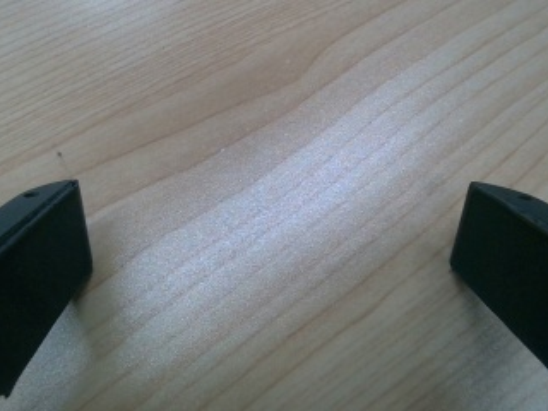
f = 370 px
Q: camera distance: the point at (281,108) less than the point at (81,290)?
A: no
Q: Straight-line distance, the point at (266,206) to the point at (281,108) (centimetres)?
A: approx 3.3 cm
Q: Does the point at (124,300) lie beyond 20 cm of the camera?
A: no
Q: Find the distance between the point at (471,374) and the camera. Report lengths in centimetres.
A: That's 9.1 cm.
